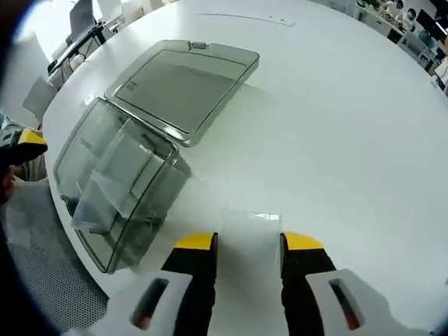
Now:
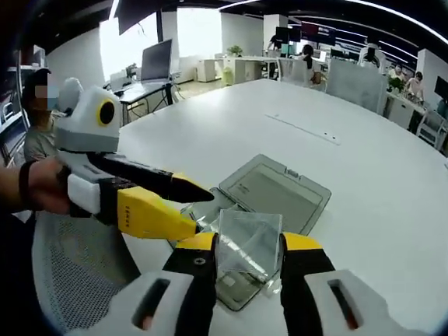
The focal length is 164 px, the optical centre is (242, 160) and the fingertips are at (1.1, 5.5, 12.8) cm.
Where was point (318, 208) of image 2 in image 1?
[238, 82]
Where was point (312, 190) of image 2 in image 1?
[228, 59]
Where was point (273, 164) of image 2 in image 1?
[175, 44]
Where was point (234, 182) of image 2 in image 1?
[124, 82]
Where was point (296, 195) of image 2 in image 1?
[211, 75]
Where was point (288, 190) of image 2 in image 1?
[201, 71]
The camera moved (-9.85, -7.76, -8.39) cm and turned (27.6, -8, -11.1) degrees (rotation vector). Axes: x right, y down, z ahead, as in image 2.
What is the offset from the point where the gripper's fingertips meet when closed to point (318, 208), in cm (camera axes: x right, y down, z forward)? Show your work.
In image 1: (238, 82)
Lens distortion: too large to triangulate
Estimated depth ~ 23.6 cm
Right of the camera ~ 12.2 cm
Down from the camera ~ 7.8 cm
Offset = (right, down, depth) - fingertips = (12.2, 7.8, 23.6) - (1.1, 5.5, 12.8) = (11.1, 2.3, 10.8) cm
Would closing now pinch that exact spot? no
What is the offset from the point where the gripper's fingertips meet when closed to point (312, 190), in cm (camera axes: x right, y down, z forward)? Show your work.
In image 1: (228, 59)
Lens distortion: too large to triangulate
Estimated depth ~ 26.7 cm
Right of the camera ~ 12.2 cm
Down from the camera ~ 5.2 cm
Offset = (right, down, depth) - fingertips = (12.2, 5.2, 26.7) - (1.1, 5.5, 12.8) = (11.1, -0.3, 13.9) cm
Would closing now pinch that exact spot? no
